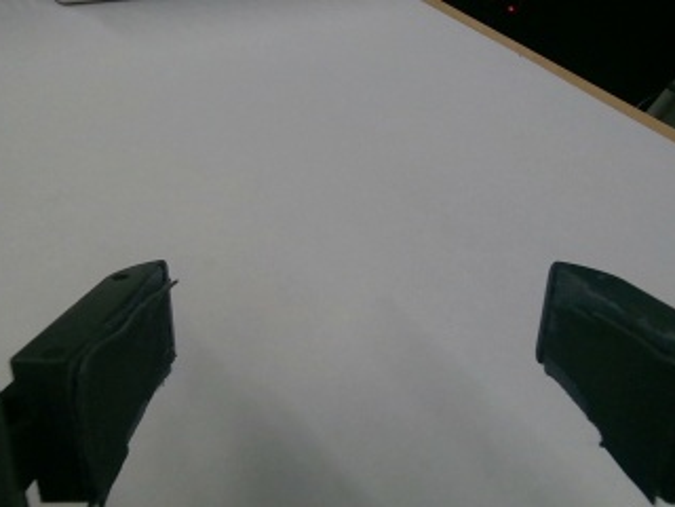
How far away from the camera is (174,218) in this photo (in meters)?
0.175

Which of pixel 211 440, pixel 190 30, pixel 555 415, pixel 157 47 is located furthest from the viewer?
pixel 190 30

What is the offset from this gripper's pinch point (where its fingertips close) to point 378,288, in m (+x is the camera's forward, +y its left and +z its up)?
(0.066, -0.012, -0.007)

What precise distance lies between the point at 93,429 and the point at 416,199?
0.603ft

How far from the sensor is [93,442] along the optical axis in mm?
63

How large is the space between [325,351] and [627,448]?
92 millimetres

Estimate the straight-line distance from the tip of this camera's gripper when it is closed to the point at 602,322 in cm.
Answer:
5.3

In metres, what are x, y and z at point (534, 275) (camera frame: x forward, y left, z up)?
(0.208, -0.087, -0.010)

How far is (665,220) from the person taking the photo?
27.3 centimetres

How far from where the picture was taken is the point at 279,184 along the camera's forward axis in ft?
0.674

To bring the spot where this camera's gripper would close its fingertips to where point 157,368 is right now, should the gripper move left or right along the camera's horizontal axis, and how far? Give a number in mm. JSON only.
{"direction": "left", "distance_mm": 38}

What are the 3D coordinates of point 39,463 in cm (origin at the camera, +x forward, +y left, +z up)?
(6.1, 4.1, -2.9)

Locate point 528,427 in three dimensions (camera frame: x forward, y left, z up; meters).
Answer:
(0.154, -0.063, -0.057)

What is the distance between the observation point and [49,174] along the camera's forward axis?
17.4cm

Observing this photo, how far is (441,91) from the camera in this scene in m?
0.315

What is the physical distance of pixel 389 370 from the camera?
0.154m

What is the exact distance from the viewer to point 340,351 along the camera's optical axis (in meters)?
0.154

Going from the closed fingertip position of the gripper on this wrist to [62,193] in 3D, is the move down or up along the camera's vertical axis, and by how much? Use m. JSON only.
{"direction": "up", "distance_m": 0.029}

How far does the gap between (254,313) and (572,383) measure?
0.325ft

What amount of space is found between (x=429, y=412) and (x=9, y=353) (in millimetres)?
126

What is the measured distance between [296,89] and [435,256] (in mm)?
136

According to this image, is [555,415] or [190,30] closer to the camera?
[555,415]

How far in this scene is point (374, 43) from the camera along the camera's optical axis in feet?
1.125

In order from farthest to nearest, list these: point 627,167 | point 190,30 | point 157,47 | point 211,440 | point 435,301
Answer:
point 627,167, point 190,30, point 157,47, point 435,301, point 211,440

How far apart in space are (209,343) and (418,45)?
0.310 m

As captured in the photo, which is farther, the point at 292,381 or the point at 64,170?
the point at 64,170

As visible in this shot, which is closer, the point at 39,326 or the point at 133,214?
the point at 39,326
